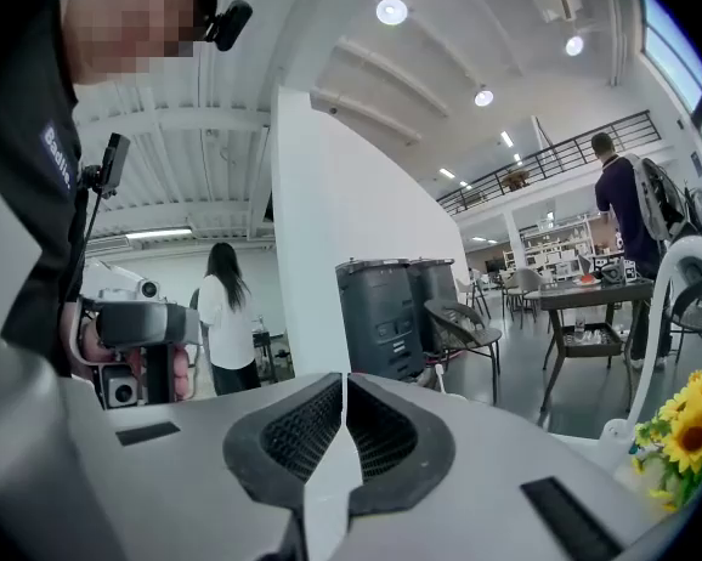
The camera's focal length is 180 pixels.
[INFO] Euclidean distance the spot at pixel 249,123 to the spot at pixel 395,326 (cm): 207
[INFO] estimated depth of the spot at pixel 293,188 (cm): 84
[INFO] the spot at pixel 395,326 z-depth (cm): 125
[INFO] distance between the spot at pixel 202,307 and the spot at pixel 266,271 (cm): 319
[INFO] the spot at pixel 262,191 camera distance (cm): 215
